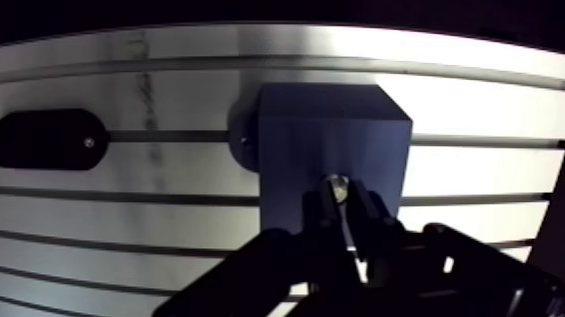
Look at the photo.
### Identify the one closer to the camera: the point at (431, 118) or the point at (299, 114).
The point at (299, 114)

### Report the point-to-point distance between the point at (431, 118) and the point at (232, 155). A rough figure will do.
Approx. 5 inches

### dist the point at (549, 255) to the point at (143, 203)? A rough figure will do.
Approx. 80 inches

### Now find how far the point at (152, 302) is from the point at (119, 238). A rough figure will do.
Approx. 3 inches

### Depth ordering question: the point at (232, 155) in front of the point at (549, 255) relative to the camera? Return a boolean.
True

